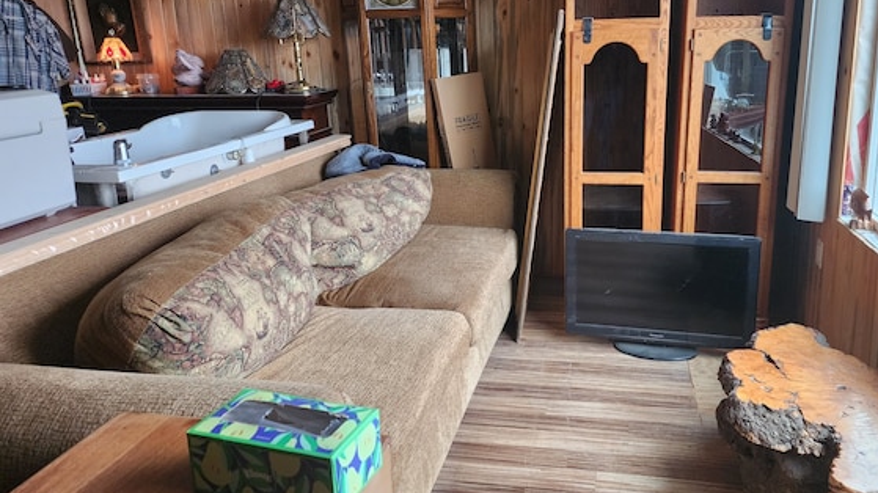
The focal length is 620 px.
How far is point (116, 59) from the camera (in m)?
3.521
